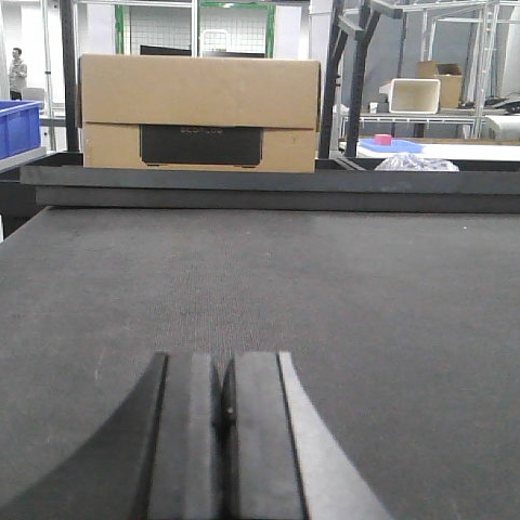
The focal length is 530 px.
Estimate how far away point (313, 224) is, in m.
0.942
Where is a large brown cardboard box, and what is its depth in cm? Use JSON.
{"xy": [163, 113], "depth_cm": 100.6}
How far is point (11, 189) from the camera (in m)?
1.371
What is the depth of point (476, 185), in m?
1.025
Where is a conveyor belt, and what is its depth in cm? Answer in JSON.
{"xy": [423, 325], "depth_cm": 56.5}
